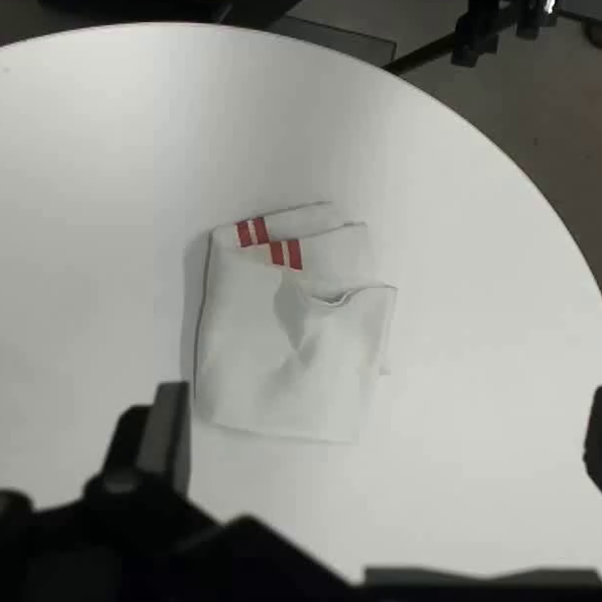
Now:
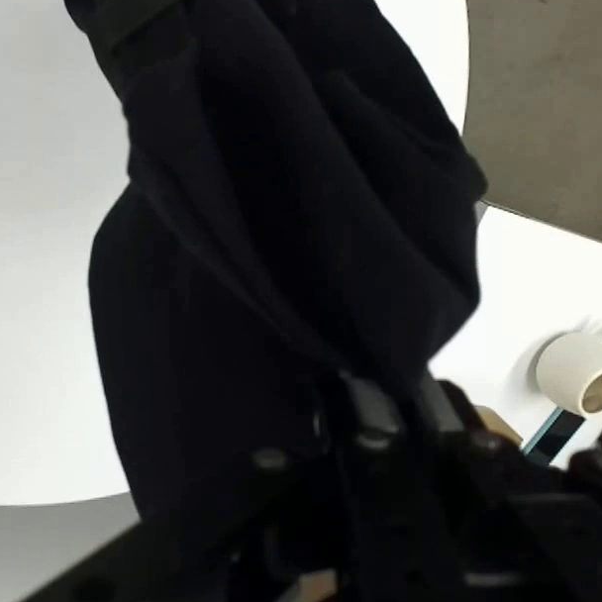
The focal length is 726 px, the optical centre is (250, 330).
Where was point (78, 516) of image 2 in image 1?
out of view
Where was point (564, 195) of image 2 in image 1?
out of view
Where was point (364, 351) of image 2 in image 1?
moved
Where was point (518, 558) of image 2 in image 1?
on the gripper
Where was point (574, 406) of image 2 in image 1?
out of view
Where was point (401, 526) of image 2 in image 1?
on the gripper
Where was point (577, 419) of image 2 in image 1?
out of view
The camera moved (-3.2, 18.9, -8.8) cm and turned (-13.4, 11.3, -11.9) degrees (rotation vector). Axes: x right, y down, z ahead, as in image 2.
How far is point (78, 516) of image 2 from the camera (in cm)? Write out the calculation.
Same point in image 1: out of view, so can't triangulate
Depth by eye ≈ 106.7 cm
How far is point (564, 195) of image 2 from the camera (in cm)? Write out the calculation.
Same point in image 1: out of view, so can't triangulate
Depth by eye ≈ 198.4 cm
